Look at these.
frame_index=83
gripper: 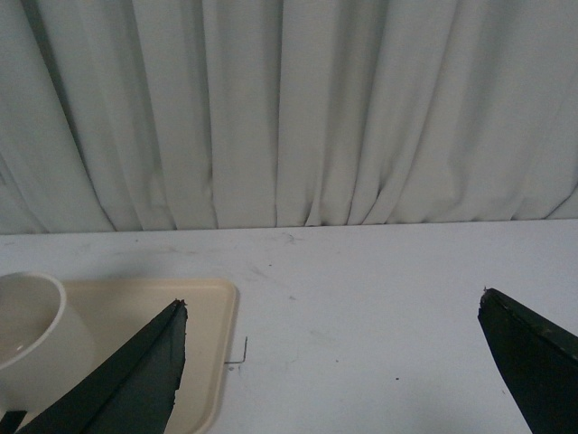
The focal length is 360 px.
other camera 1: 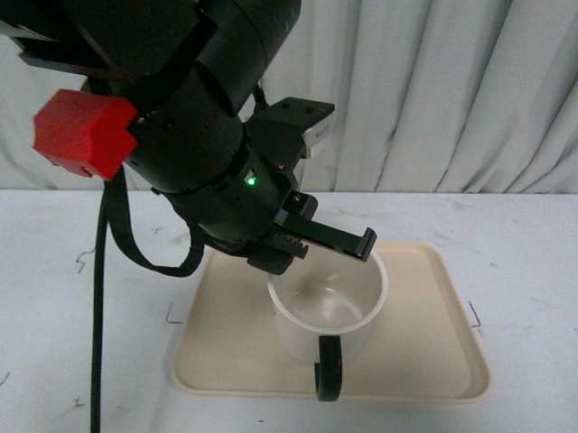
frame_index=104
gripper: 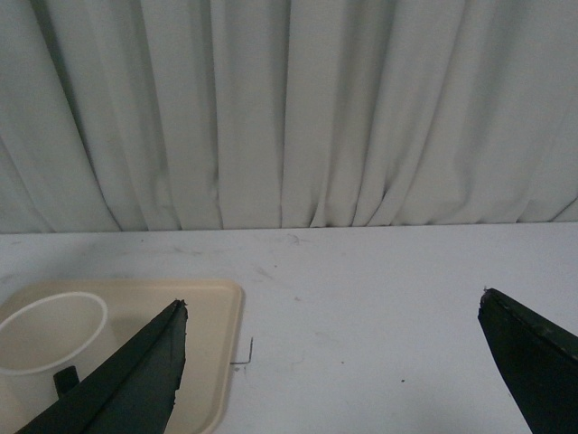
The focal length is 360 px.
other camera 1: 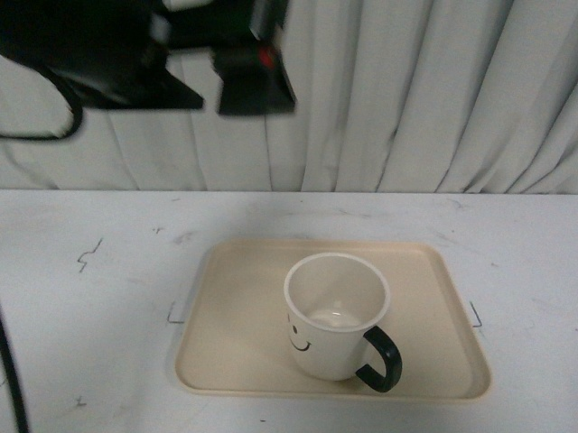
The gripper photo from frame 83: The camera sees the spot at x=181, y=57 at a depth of 17.4 inches.
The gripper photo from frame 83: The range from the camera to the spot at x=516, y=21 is 17.4 inches.
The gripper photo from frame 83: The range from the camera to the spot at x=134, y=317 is 17.8 inches.
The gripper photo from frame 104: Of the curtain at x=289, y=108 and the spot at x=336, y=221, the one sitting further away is the spot at x=336, y=221.
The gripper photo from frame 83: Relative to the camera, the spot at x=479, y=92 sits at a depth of 19.7 inches.
